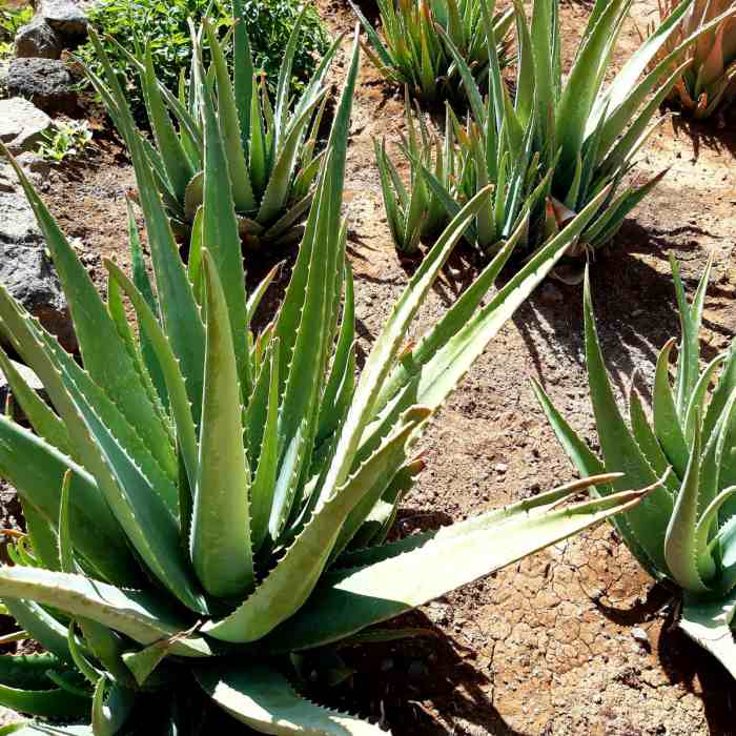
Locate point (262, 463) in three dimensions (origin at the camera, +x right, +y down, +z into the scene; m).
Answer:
(-0.17, 0.15, 1.25)

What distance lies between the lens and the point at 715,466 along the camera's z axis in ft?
5.62

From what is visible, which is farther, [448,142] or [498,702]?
[448,142]

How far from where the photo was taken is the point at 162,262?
1.42m

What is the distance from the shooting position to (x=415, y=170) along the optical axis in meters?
2.56

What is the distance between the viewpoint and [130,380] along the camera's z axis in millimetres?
1413

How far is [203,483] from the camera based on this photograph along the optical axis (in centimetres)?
113

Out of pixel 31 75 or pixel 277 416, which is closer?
pixel 277 416

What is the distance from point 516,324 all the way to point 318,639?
1561 millimetres

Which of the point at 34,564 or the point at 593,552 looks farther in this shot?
the point at 593,552

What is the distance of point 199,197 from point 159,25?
1.28 metres

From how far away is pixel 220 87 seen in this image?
2256 millimetres

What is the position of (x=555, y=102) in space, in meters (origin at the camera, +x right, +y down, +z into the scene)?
(0.63, -0.89, 2.67)

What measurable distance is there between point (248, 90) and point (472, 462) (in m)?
1.50

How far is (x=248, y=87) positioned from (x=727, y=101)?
86.9 inches

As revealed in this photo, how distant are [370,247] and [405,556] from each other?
1.82m

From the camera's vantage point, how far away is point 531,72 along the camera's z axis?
2.53 m

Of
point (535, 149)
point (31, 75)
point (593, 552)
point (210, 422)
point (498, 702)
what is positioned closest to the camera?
point (210, 422)

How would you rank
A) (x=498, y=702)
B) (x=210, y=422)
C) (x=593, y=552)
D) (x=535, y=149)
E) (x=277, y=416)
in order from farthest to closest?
(x=535, y=149) > (x=593, y=552) > (x=498, y=702) > (x=277, y=416) > (x=210, y=422)

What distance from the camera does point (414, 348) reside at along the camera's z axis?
159cm

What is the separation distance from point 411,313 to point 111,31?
9.01 ft

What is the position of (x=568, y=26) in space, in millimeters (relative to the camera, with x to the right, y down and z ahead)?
(1059, -1804, 4207)

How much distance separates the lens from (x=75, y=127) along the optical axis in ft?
10.6
